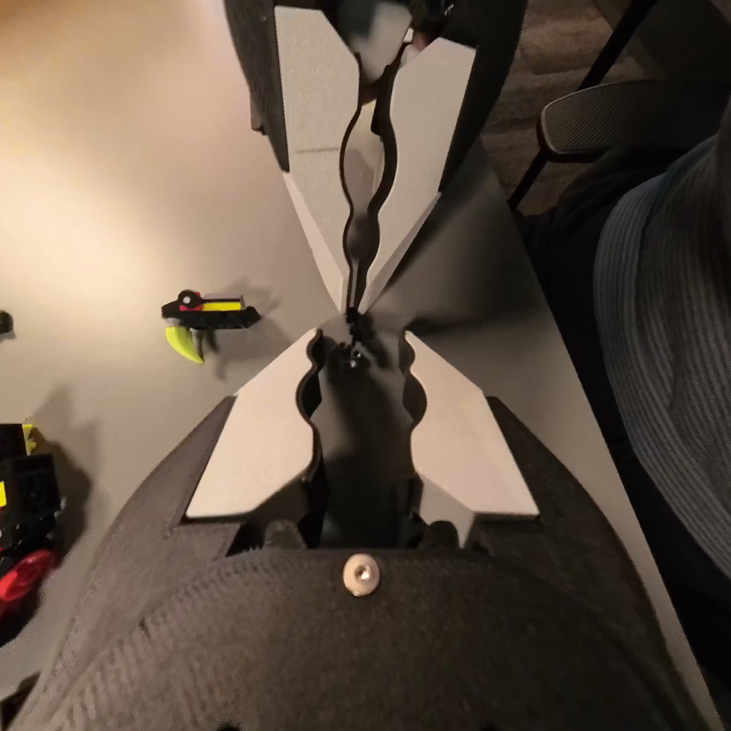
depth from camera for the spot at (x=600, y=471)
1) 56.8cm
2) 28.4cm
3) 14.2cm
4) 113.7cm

3

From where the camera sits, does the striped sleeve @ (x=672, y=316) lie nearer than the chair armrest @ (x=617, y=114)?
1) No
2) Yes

2

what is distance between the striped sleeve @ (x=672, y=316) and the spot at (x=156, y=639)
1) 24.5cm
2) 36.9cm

1

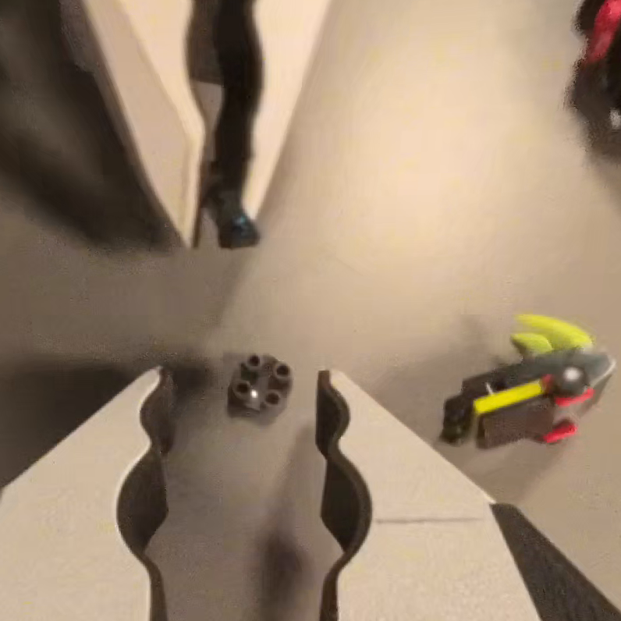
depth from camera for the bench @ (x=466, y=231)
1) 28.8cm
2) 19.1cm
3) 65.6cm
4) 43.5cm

2

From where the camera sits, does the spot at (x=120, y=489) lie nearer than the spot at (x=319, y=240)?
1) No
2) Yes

2

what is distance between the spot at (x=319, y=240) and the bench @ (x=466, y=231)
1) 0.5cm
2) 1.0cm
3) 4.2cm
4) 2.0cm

3

